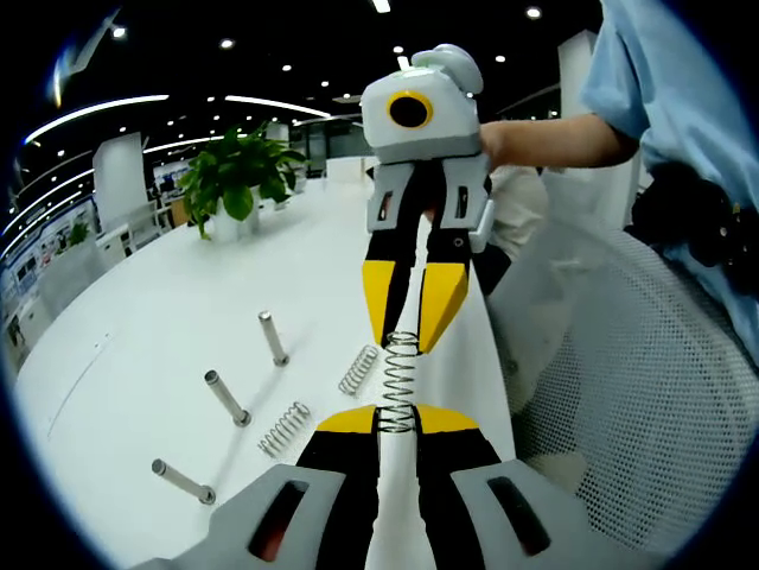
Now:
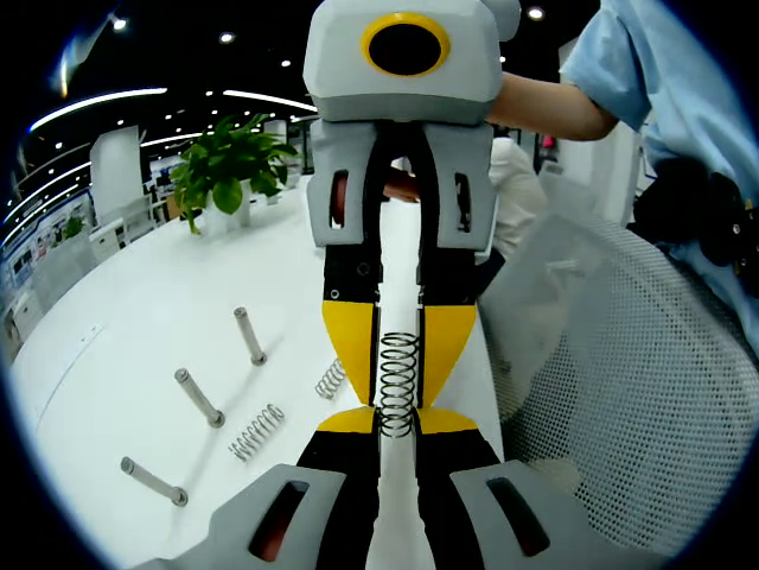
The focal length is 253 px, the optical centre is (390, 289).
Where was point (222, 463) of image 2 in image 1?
[249, 460]
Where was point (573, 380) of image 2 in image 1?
[577, 373]
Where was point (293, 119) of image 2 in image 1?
[295, 123]
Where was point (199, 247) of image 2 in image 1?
[211, 252]
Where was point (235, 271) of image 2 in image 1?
[250, 276]
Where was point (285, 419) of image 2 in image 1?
[310, 416]
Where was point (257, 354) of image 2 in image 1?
[280, 355]
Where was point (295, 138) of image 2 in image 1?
[298, 141]
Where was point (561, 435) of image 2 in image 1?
[568, 429]
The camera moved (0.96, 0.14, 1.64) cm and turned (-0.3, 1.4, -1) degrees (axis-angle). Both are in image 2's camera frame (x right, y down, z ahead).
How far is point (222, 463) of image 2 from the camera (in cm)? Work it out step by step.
Match in image 1: (249, 460)
Lens distortion: too large to triangulate
Estimated depth ≈ 11.9 cm
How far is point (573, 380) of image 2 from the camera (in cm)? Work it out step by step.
Match in image 1: (577, 373)
Lens distortion: too large to triangulate
Estimated depth ≈ 15.9 cm
